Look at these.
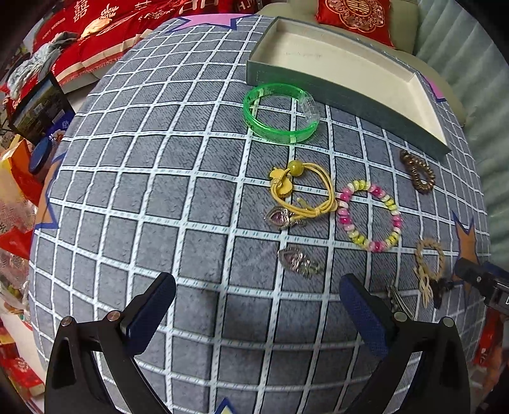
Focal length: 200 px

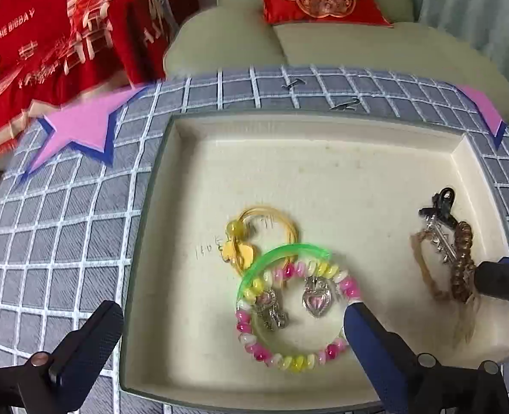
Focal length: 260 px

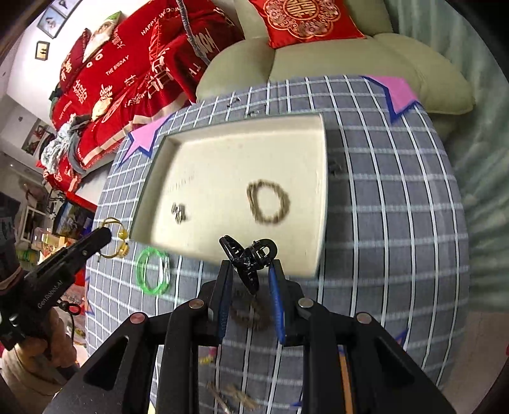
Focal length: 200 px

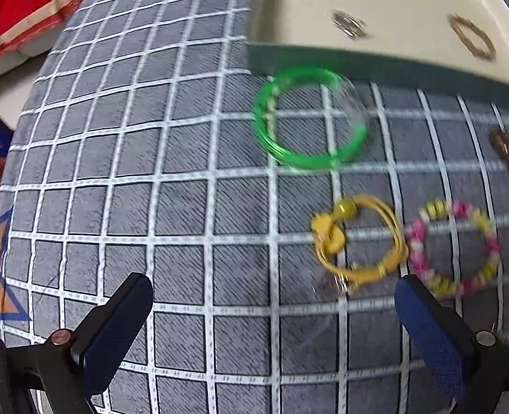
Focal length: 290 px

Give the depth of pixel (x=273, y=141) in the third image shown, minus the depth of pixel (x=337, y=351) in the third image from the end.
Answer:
15.0 cm
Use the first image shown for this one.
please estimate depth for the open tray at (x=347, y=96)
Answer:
16.4 cm
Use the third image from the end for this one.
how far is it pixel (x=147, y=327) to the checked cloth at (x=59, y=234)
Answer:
13.4 cm
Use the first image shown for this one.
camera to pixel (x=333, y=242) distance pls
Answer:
14.9 cm
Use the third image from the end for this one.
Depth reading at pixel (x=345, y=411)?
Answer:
10.1 cm
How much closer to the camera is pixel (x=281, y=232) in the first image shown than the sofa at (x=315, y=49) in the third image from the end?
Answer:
38.3 cm
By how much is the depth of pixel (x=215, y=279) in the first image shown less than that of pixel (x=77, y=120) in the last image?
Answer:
8.0 cm
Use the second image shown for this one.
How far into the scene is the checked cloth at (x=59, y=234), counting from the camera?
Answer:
19.4 cm
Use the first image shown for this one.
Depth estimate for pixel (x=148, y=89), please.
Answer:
17.9 cm
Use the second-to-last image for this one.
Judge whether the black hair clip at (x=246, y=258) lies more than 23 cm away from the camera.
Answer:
no
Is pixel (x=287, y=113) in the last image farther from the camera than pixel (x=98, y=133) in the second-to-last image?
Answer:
no
